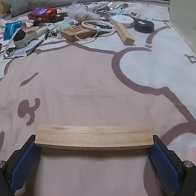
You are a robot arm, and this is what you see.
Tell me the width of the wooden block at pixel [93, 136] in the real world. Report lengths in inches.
0.8 inches.
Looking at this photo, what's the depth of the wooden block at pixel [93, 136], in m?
0.101 metres.
